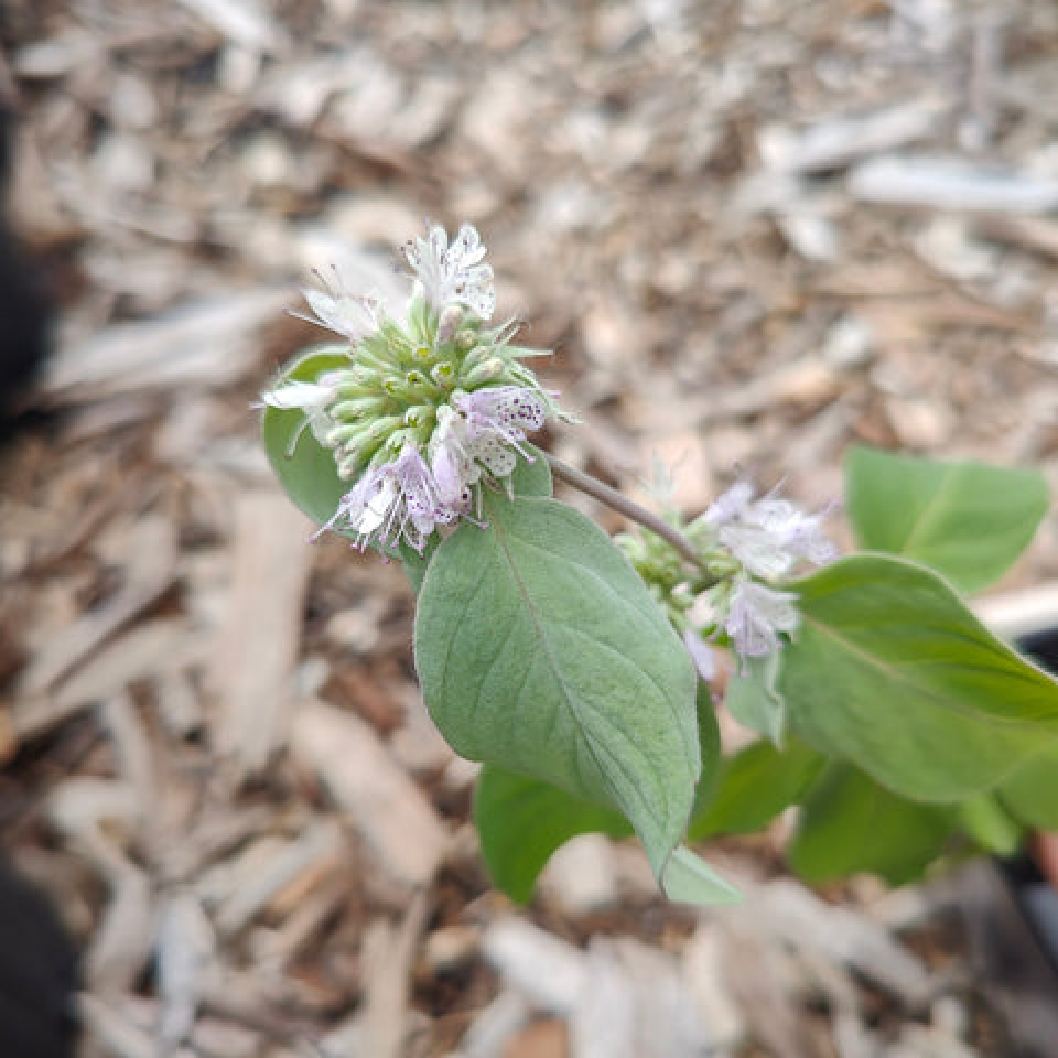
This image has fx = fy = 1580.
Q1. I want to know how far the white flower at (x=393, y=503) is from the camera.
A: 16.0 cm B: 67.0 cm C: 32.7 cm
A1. A

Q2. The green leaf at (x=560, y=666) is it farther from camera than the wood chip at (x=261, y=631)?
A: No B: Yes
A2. A

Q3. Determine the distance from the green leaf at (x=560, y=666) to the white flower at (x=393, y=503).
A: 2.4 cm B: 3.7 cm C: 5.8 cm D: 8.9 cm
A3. A

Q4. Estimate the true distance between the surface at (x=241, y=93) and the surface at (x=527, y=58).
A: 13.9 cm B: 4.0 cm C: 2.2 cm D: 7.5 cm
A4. D

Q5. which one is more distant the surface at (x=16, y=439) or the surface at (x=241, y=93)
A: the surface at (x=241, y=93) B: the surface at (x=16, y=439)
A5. A

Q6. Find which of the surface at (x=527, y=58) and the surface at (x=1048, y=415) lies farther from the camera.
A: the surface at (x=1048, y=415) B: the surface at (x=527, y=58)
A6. B

